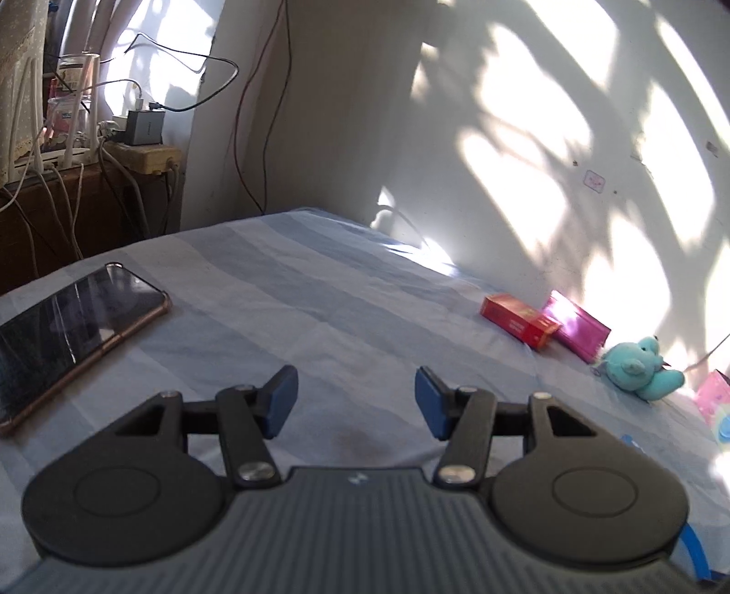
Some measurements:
estimated 3D distance, pixel column 496, row 151 to pixel column 424, row 154 = 109 mm
more remote of pixel column 188, row 320 and pixel column 310, row 320 = pixel column 310, row 320
camera proximity pixel column 424, row 154 vs pixel column 70, row 289 = pixel column 70, row 289
excess range of pixel column 496, row 151 relative to pixel column 318, row 442 = 265 mm
range to pixel column 168, row 294 = 241 mm
